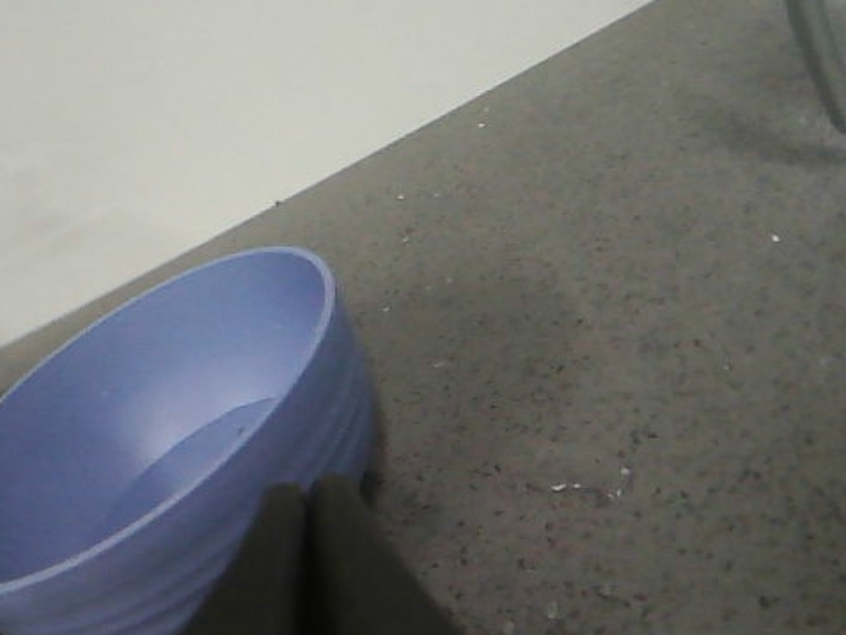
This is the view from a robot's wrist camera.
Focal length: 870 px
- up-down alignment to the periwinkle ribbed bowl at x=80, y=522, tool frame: 4.7 inches down
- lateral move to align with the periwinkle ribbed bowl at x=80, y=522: 3.3 inches to the left
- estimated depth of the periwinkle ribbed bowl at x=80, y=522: 12.8 inches
